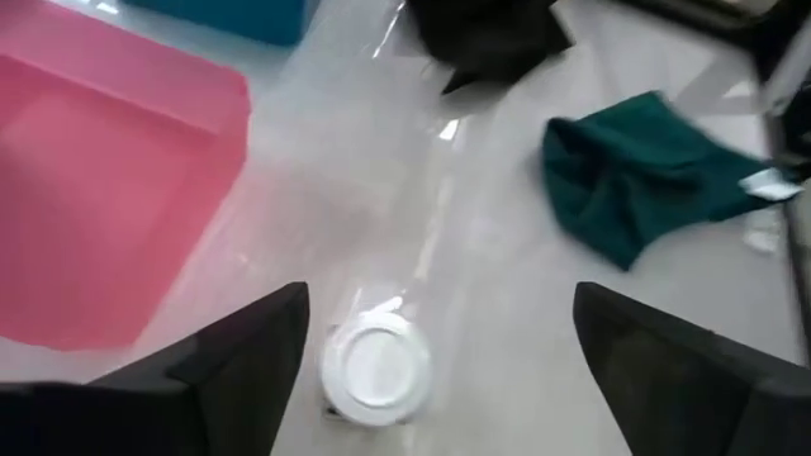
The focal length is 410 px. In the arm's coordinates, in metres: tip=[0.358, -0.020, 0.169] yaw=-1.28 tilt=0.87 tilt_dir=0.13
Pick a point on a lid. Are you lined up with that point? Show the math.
Lid: pixel (375, 362)
Spot straight below the gripper: (404, 354)
Gap right in the picture ≈ -0.012 m
Gap up in the picture ≈ -0.004 m
Picture right, in the arm's axes = (cos(yaw), sin(yaw)) = (cos(-1.28), sin(-1.28)) = (0.287, -0.958)
Picture up, in the arm's axes = (-sin(yaw), cos(yaw)) = (0.958, 0.287)
Move = gap right * picture right + gap up * picture up = -0.012 * (0.287, -0.958) + (-0.004) * (0.958, 0.287) = (-0.007, 0.010) m
Goal = tip + move = (0.358, -0.020) + (-0.007, 0.010) = (0.351, -0.010) m
Length of the move = sqrt((-0.007)^2 + 0.010^2) = 0.012 m
Lined up (within 0.02 m)? 0.012 < 0.02, so yes
